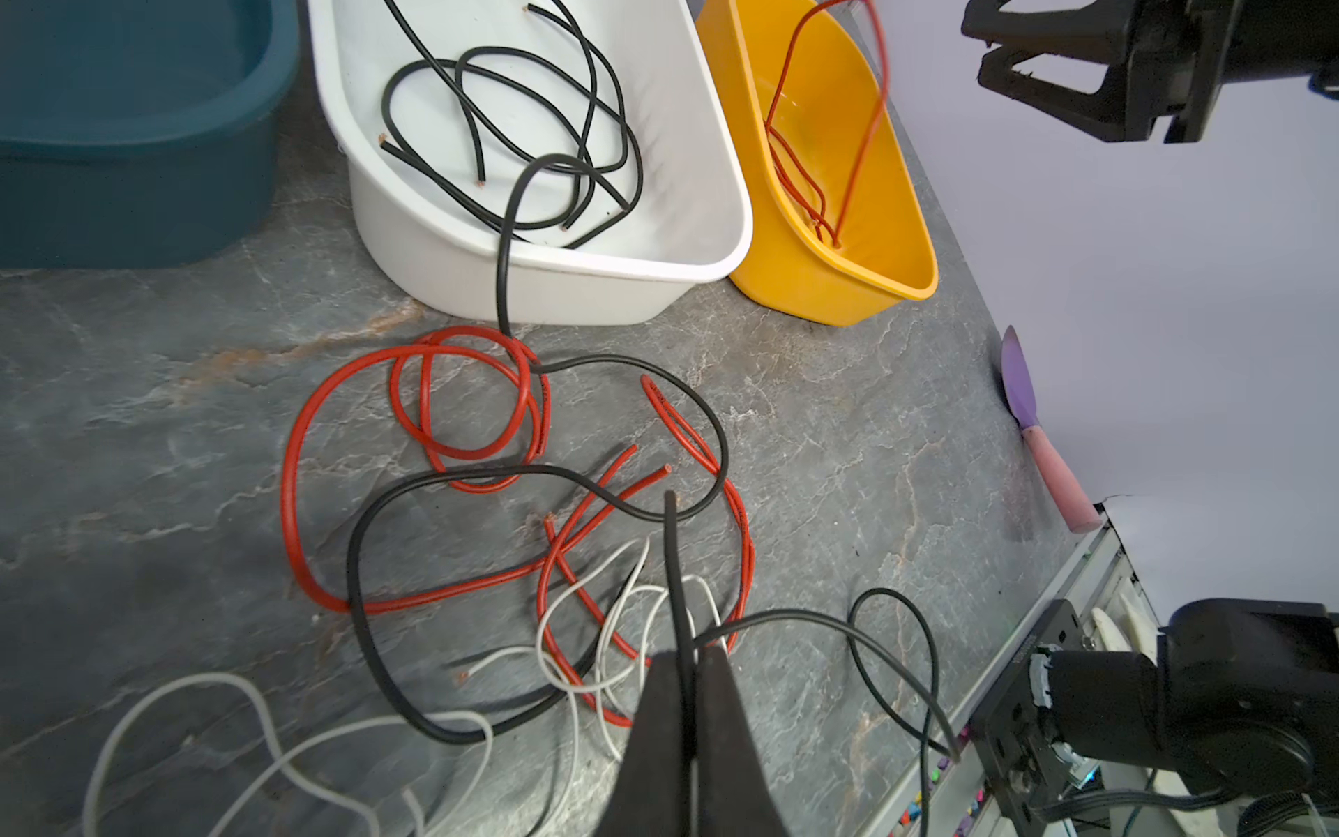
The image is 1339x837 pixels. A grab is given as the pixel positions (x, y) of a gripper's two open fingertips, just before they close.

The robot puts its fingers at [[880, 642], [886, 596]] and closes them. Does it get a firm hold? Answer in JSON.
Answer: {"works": false, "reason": "misses"}

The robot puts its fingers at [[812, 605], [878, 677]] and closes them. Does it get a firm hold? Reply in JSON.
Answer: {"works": false, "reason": "finger_hits_object"}

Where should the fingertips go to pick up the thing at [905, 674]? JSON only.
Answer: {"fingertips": [[859, 676], [865, 622]]}

